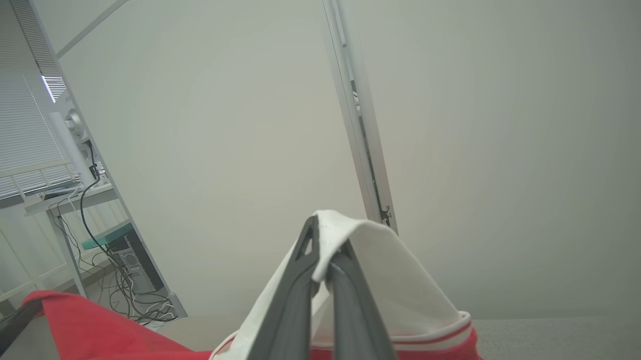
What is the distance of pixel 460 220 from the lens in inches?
22.64

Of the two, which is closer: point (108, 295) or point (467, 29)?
point (467, 29)

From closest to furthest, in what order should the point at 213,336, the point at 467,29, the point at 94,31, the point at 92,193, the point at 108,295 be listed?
the point at 467,29 < the point at 213,336 < the point at 94,31 < the point at 92,193 < the point at 108,295

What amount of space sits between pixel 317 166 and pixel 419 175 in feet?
0.825

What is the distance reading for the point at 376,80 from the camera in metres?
0.539

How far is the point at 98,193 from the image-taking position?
1.025 m

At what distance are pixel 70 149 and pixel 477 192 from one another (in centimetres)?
138.7

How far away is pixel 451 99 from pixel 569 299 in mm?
528

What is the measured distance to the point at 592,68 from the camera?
413mm

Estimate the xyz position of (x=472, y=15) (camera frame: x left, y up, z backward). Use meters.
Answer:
(-0.286, 0.347, -0.446)

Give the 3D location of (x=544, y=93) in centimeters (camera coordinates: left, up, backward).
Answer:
(-42.8, 20.4, -45.3)

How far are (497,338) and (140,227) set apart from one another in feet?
3.473

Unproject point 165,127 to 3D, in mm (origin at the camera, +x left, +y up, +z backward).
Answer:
(461, 216, -726)

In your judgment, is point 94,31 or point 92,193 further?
point 92,193

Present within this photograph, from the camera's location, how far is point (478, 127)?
0.508 metres

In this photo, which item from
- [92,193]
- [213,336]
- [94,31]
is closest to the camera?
[213,336]

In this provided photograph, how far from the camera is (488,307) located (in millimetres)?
610

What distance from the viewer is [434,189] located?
0.575m

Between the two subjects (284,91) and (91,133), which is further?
(91,133)

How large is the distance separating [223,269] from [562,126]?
0.972 meters

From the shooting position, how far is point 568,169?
1.554ft

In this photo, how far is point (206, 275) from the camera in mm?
877

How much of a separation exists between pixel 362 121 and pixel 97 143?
89.7cm
